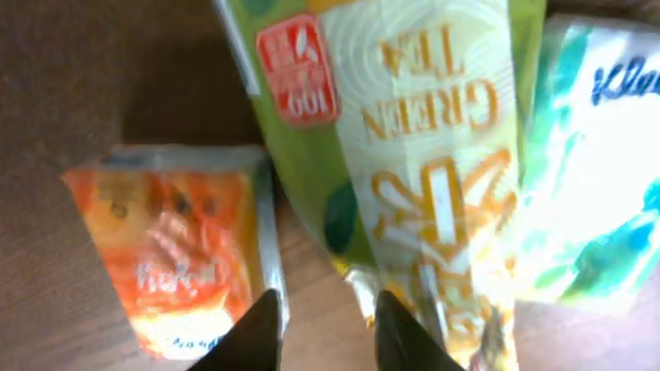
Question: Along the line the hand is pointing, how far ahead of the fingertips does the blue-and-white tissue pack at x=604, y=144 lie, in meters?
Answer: 0.005

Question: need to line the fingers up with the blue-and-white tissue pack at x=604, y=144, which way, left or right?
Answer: right

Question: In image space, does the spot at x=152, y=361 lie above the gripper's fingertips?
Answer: no

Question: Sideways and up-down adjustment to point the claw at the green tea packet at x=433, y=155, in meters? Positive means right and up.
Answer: 0.022, 0.048

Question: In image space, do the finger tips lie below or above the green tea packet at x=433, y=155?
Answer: below

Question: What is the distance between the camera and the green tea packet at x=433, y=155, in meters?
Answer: 0.068

